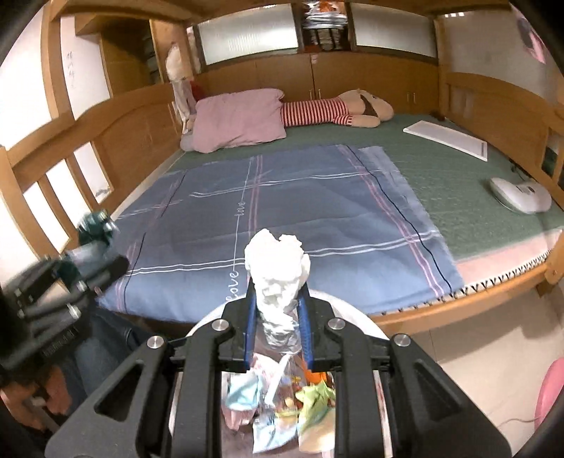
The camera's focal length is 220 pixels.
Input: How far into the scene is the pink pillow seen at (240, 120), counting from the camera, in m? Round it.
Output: roughly 1.00 m
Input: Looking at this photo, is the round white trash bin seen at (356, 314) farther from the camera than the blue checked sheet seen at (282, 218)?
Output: no
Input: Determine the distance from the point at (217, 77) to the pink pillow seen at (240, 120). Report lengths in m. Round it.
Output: roughly 0.65 m
